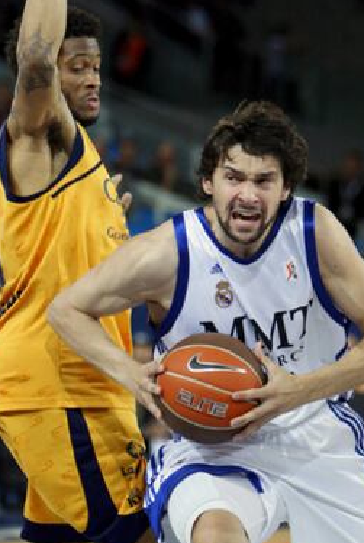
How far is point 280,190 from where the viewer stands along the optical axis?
208 inches

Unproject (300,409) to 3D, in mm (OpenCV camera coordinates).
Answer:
(342, 397, 5349)

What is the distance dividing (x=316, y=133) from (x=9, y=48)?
20.1 m

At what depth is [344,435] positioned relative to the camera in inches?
211

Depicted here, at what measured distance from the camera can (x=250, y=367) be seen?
506 centimetres

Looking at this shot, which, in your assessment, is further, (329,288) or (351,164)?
(351,164)

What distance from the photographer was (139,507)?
559 centimetres

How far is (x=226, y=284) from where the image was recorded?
208 inches

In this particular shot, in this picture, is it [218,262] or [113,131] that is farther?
[113,131]

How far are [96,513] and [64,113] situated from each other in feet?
3.98

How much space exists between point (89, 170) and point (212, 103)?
1972cm

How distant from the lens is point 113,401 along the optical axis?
225 inches

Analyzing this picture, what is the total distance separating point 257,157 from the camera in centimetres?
525

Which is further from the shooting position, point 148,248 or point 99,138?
point 99,138

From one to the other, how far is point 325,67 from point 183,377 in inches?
906

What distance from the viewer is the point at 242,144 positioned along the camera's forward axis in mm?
5283

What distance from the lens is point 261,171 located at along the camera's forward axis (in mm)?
5242

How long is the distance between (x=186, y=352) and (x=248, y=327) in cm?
28

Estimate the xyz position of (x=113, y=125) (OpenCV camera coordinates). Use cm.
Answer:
(-76, -164, 2094)

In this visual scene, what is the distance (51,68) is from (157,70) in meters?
19.8

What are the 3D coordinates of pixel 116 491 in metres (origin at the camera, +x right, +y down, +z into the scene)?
(-0.20, 0.66, 5.58)
